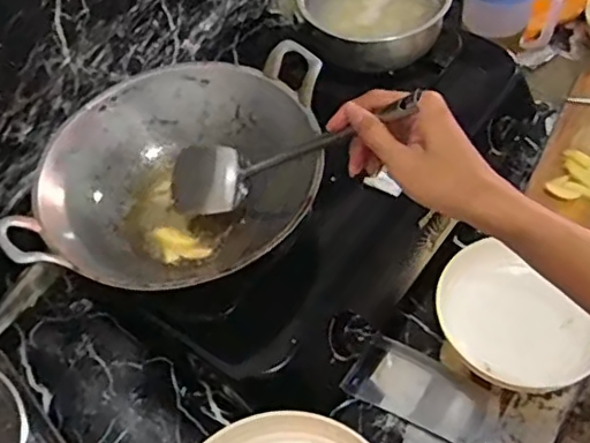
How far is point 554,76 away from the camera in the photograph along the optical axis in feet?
3.184

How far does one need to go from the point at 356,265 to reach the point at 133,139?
295 mm

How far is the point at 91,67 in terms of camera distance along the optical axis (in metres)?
0.749

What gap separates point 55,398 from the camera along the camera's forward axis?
0.776 metres

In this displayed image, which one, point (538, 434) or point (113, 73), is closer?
point (538, 434)

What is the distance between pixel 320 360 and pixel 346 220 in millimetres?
160

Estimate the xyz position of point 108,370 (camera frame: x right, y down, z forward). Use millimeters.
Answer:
(-214, 171, 794)

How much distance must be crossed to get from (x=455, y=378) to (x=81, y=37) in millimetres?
550

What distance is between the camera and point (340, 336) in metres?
0.704

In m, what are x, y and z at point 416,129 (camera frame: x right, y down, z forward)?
(0.088, -0.066, 0.478)

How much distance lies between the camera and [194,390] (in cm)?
76.7

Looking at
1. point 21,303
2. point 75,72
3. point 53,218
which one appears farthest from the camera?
point 21,303

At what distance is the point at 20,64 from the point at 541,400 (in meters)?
0.639

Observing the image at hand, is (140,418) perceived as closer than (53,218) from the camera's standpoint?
No

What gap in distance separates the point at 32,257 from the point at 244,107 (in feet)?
0.935

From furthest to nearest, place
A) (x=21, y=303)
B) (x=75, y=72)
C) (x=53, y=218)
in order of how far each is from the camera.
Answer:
(x=21, y=303) > (x=75, y=72) > (x=53, y=218)

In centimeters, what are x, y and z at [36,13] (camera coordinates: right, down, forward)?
(-25.6, -20.7, 66.6)

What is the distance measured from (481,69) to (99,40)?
50.1 centimetres

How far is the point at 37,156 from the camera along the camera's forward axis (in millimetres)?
735

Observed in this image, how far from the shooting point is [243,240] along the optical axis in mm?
701

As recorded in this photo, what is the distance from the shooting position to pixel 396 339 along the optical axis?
77.2 cm

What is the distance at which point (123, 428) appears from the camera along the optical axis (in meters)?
0.751
